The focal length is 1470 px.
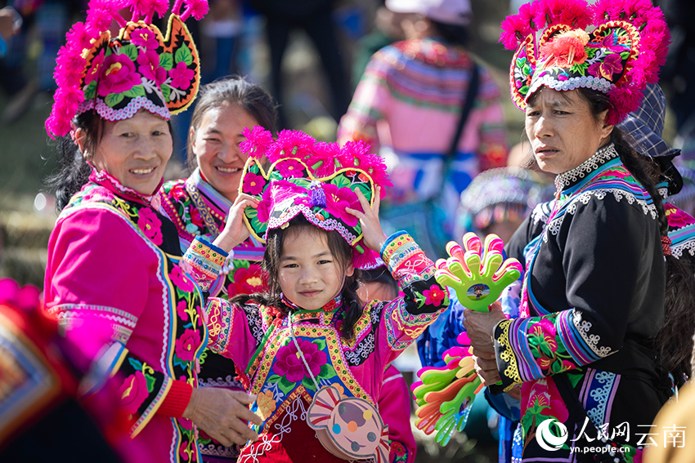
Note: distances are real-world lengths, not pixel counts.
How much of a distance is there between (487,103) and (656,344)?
22.0ft

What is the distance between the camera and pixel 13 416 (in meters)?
2.25

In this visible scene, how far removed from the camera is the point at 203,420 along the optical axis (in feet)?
14.8

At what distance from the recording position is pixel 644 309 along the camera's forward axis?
4.99m

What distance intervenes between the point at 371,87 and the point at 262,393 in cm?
645

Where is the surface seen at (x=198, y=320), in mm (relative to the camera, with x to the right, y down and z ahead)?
(-495, 296, 4875)

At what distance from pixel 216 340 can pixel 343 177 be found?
0.84 m

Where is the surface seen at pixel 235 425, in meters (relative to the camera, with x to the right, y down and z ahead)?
(-0.34, 0.60, 4.52)

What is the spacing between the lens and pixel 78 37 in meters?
4.63

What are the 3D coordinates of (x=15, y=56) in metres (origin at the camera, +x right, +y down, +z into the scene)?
(-4.26, -2.24, 18.80)

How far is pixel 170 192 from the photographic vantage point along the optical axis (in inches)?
263

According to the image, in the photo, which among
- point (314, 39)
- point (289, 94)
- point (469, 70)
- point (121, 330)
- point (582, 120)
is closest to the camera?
point (121, 330)

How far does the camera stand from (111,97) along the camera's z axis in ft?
15.9

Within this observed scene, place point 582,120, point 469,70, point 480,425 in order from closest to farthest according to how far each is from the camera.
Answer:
point 582,120, point 480,425, point 469,70

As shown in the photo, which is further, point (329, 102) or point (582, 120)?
point (329, 102)

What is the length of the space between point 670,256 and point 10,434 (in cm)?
389

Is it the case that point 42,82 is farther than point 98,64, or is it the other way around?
point 42,82

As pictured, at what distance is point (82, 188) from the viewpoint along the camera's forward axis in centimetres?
506

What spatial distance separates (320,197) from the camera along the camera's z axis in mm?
5434

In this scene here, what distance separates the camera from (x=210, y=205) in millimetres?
6551

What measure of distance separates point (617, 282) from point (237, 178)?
8.12ft

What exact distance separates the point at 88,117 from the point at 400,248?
1.24 meters
